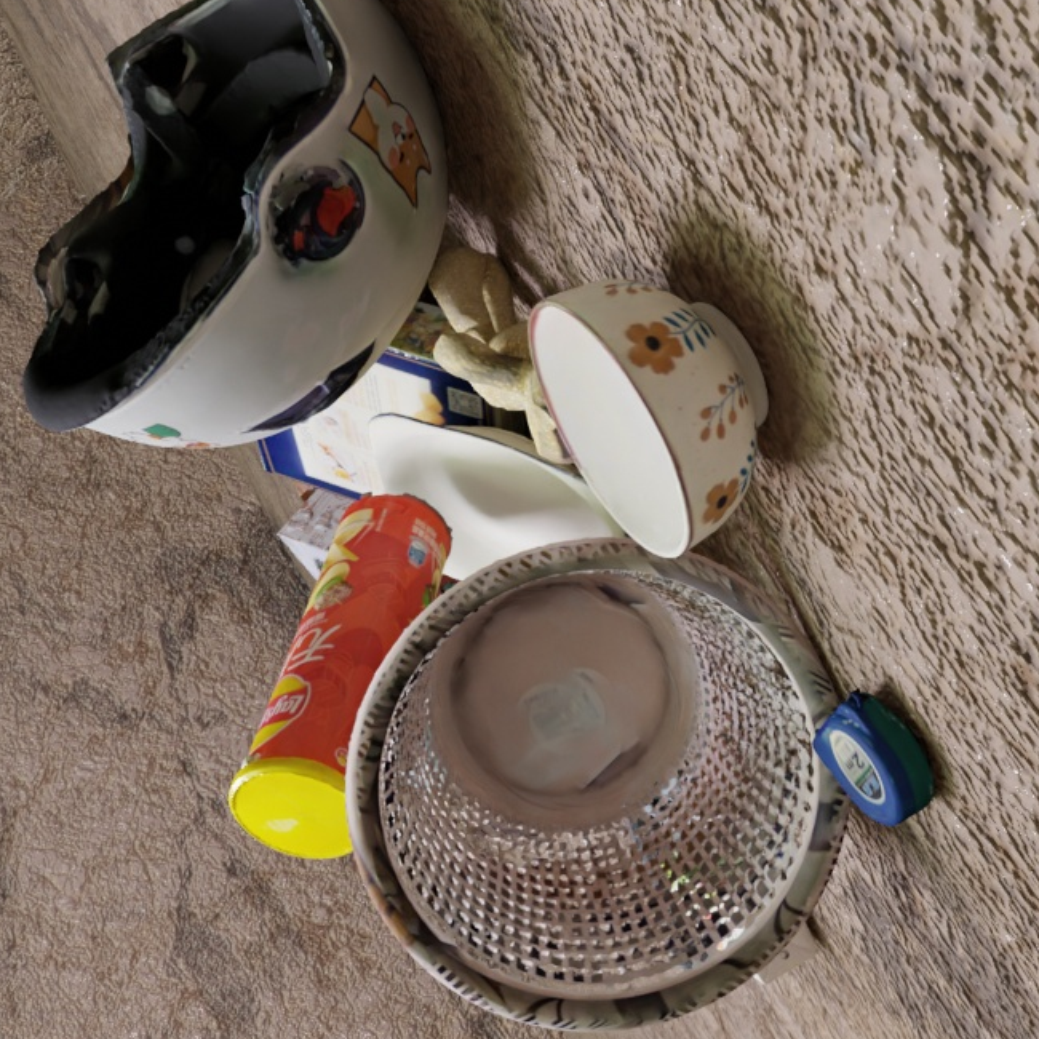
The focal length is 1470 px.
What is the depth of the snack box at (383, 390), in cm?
90.7
